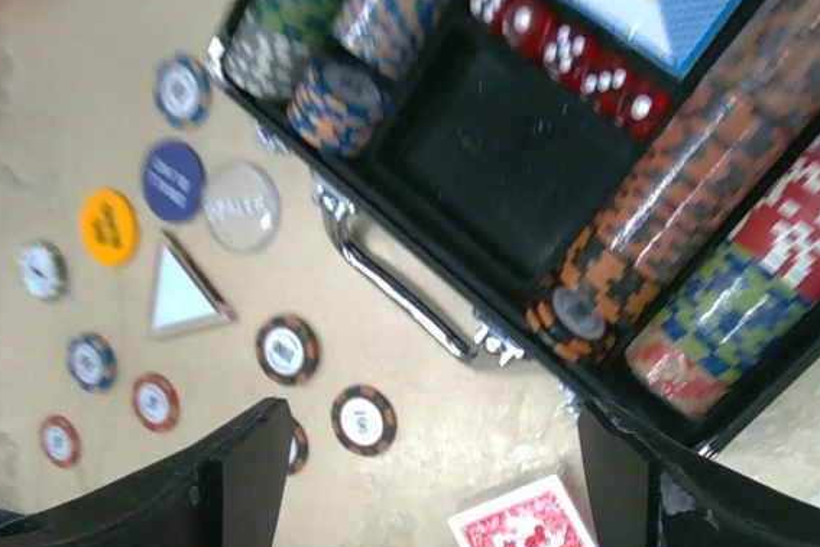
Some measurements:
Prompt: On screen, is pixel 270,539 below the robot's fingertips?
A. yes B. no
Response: A. yes

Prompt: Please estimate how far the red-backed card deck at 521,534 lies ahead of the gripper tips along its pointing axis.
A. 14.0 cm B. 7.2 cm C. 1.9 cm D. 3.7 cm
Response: D. 3.7 cm

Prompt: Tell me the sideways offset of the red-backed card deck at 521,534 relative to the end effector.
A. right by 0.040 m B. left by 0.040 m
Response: A. right by 0.040 m

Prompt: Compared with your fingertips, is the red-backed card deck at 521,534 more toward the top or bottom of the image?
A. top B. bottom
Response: B. bottom

